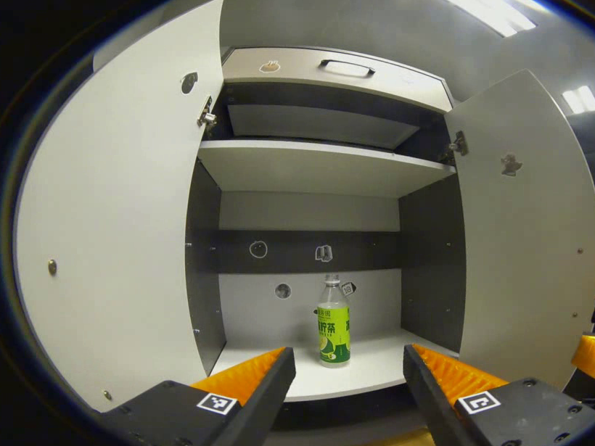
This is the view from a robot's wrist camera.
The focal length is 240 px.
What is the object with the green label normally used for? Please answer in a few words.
Holding a beverage.
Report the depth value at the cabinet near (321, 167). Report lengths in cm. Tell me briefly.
Estimated at 45 centimeters.
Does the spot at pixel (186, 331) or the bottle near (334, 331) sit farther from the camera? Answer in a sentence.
The bottle near (334, 331) is deeper.
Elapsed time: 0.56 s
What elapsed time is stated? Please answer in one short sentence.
The stated elapsed time is 0.56 s.
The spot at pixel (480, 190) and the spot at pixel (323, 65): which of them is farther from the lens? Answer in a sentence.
The spot at pixel (323, 65) is the more distant one.
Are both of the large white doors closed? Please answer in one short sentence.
No, both of the large white doors are open.
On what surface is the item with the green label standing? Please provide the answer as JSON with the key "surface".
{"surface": "white cabinet shelf"}
